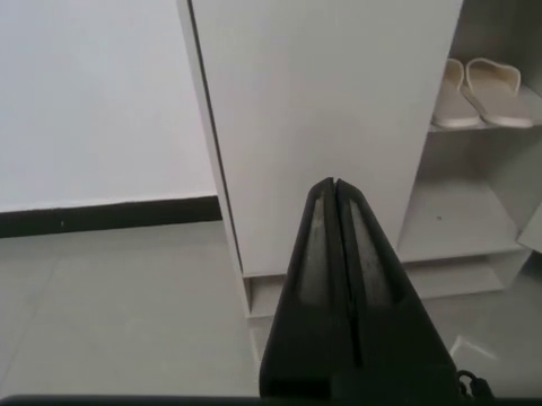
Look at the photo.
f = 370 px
how far away is pixel (264, 266) from pixel (534, 147)
(in millimetres) Answer: About 500 mm
Compute the depth of pixel (171, 250) in camera coordinates. (in millimetres) Answer: About 851 mm
Distance of pixel (264, 266) from the lens in millimetres? Answer: About 579 mm
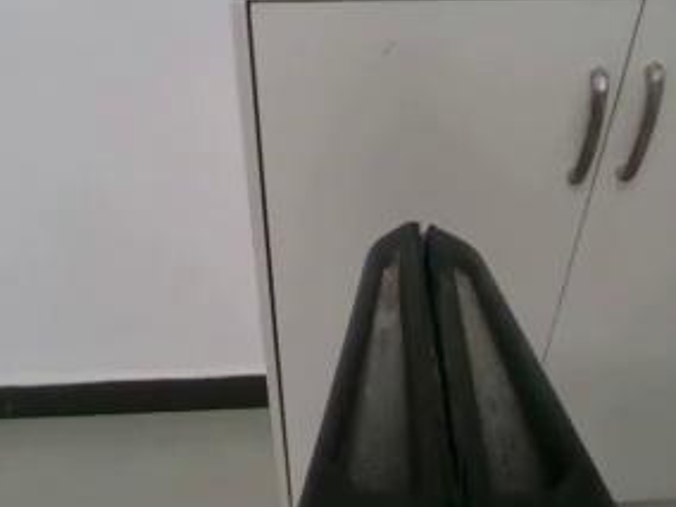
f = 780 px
how far away is pixel (124, 391) from pixel (203, 422)
(in millimetres) Answer: About 127 mm
Compute the depth of pixel (124, 391) in camera coordinates. (in millimetres) Answer: About 1176 mm
Distance of pixel (201, 336) from the lens in millimetres? Answer: About 1122 mm
